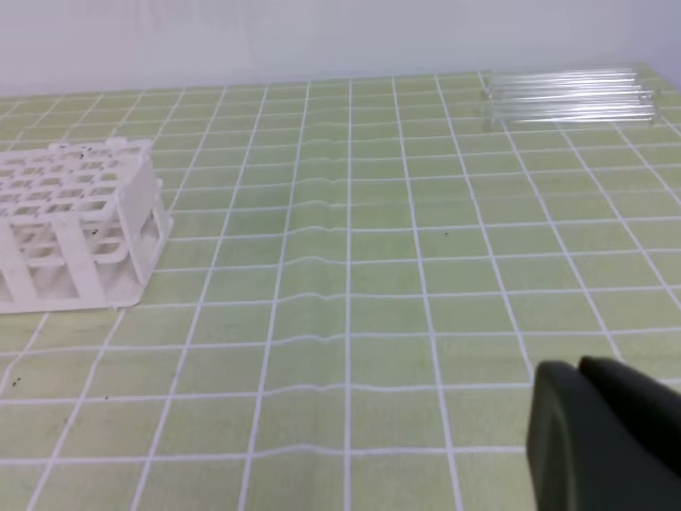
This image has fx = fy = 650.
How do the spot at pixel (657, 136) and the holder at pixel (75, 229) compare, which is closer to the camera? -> The holder at pixel (75, 229)
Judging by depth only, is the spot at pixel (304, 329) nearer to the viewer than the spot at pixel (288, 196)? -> Yes
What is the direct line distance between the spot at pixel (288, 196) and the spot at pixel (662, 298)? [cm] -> 26 centimetres
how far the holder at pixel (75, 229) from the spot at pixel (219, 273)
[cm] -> 9 centimetres
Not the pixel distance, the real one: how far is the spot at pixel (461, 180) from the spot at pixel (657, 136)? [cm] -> 18 centimetres
